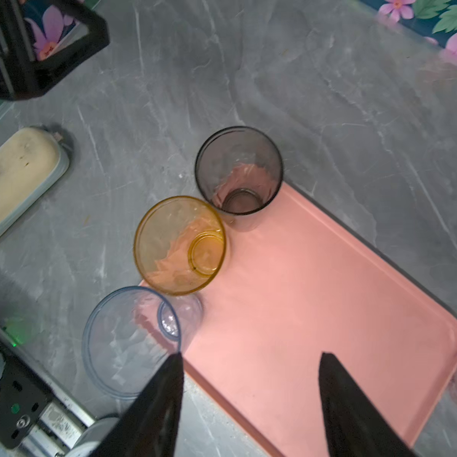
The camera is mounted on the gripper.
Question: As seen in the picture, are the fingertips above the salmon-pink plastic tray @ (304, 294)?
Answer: No.

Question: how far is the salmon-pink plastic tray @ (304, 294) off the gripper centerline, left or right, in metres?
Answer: From here, 0.081 metres to the right.

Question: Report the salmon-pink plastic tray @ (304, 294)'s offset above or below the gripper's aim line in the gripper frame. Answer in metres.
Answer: Move the gripper 0.149 metres down.

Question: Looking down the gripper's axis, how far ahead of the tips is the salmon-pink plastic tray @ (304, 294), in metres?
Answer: 0.211 metres in the pointing direction.

